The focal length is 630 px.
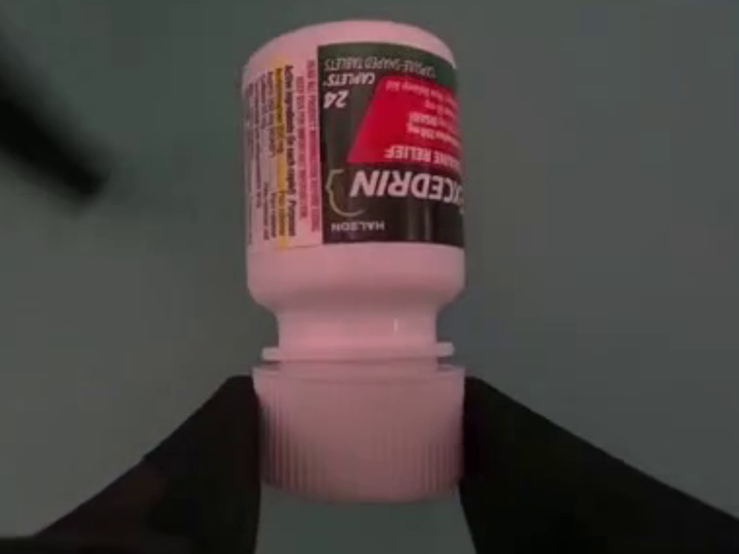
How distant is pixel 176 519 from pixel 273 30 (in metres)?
0.118

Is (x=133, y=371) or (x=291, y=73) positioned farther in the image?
(x=133, y=371)

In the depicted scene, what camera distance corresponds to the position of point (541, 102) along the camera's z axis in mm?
146

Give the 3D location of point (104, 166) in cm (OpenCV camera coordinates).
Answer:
(-6.0, -2.5, 13.7)

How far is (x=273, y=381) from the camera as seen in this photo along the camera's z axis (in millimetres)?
92

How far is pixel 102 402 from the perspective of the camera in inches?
5.05

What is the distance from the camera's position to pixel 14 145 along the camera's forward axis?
0.135m

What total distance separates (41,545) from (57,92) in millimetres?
132

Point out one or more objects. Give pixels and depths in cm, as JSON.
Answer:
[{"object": "small white medicine bottle", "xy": [353, 158], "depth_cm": 8.9}]

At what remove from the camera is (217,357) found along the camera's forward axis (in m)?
0.132

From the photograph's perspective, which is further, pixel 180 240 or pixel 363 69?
pixel 180 240

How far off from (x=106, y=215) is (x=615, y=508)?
0.377 ft

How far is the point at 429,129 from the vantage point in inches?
3.69

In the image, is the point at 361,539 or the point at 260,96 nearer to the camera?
the point at 260,96

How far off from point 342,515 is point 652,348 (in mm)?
74

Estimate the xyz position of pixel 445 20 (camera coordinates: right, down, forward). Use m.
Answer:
(0.017, -0.058, 0.148)

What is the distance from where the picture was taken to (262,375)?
0.093 metres

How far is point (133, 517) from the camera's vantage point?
5.8cm
